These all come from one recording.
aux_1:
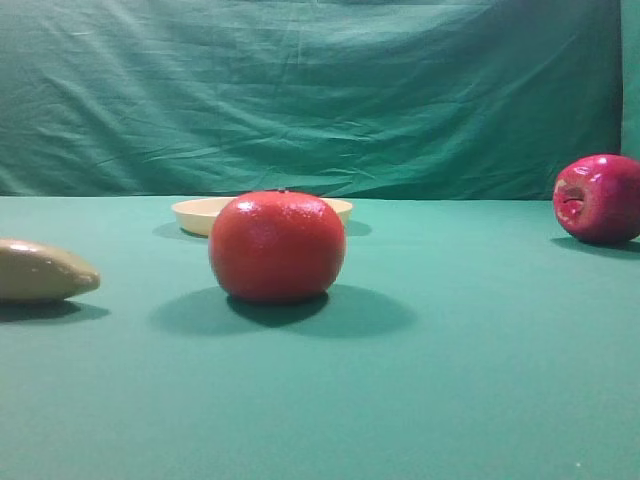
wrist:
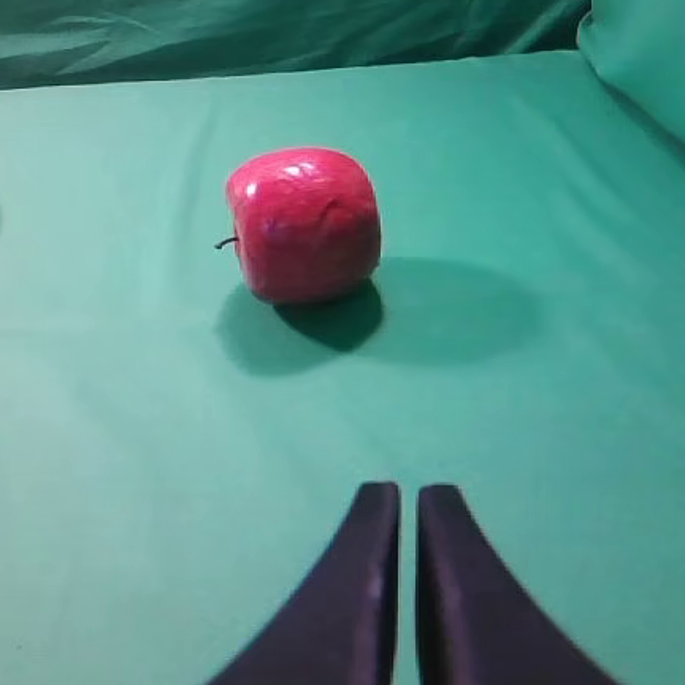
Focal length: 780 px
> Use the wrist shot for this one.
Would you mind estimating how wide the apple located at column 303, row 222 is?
6.7cm
